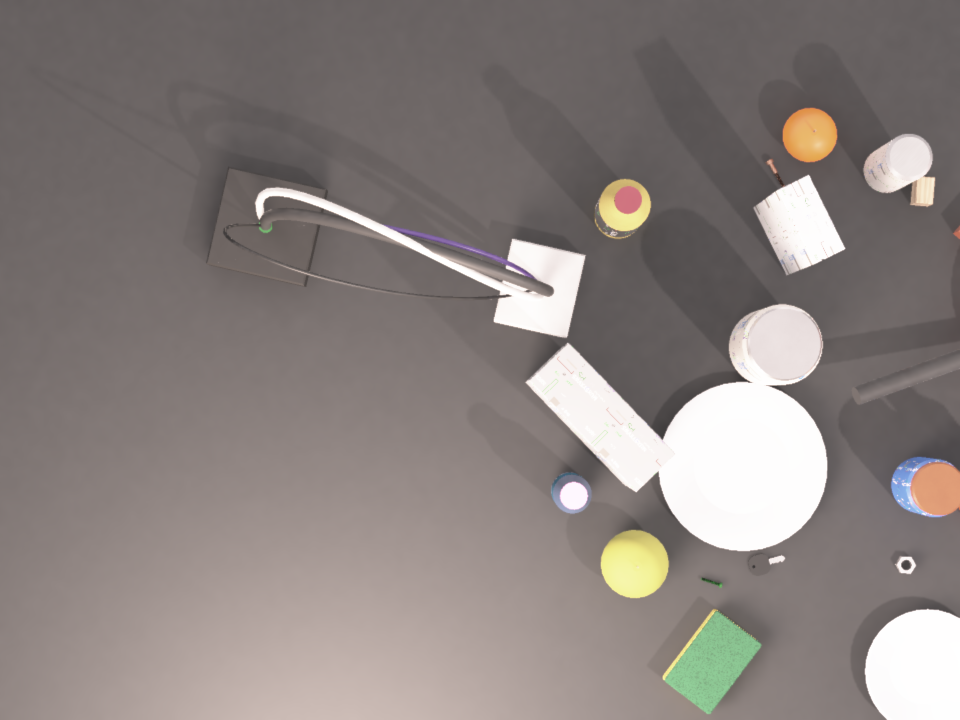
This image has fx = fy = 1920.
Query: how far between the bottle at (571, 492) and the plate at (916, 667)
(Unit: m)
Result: ~0.48 meters
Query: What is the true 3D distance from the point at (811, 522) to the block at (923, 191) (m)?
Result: ~0.41 meters
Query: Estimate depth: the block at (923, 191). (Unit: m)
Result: ~2.26 meters
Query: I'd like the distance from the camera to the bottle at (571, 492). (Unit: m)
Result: ~2.16 meters
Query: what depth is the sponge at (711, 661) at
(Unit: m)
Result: ~2.25 meters
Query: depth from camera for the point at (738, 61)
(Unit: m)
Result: ~2.29 meters
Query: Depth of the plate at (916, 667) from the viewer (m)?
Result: ~2.27 meters
